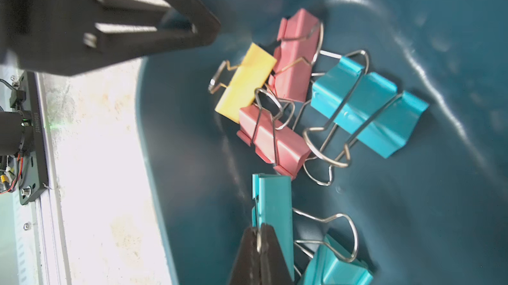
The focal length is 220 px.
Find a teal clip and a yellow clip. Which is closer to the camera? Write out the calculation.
Teal clip: at (330, 275), depth ≈ 11.6 cm
Yellow clip: at (255, 68), depth ≈ 14.7 cm
Depths: 11.6 < 14.7
Closer to the camera: teal clip
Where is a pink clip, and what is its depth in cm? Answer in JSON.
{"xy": [300, 34], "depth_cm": 13.3}
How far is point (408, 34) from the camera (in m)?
0.113
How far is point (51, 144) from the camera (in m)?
0.331
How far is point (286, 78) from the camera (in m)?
0.135
